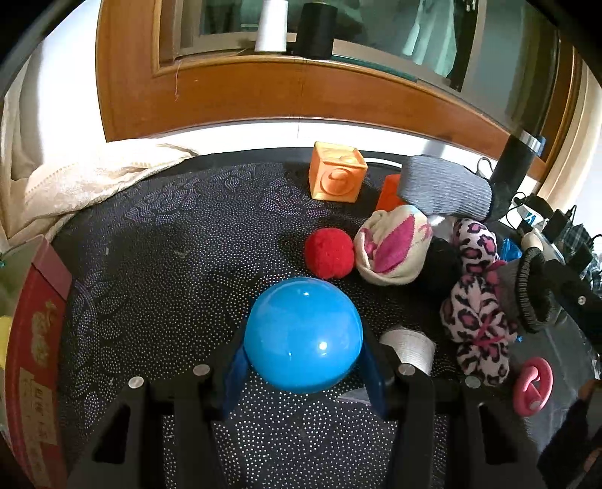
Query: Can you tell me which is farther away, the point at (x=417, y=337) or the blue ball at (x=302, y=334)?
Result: point at (x=417, y=337)
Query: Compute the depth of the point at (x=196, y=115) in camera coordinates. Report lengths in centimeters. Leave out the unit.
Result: 27.1
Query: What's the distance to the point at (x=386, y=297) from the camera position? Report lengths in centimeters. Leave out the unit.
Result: 18.0
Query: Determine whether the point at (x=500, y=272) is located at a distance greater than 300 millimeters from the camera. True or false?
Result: False.
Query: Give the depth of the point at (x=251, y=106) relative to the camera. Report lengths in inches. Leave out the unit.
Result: 11.4
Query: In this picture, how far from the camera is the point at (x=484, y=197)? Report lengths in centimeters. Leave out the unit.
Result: 14.6
